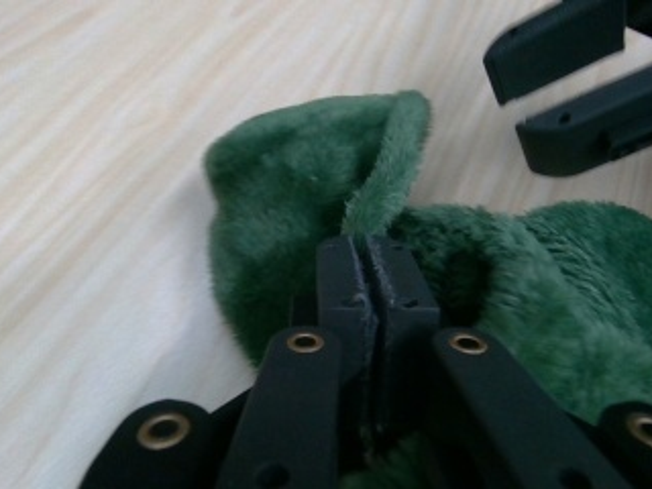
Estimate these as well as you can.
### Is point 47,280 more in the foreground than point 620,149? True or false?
False.

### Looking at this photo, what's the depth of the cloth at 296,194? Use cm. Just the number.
12.2

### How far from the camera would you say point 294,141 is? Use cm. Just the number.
12.3

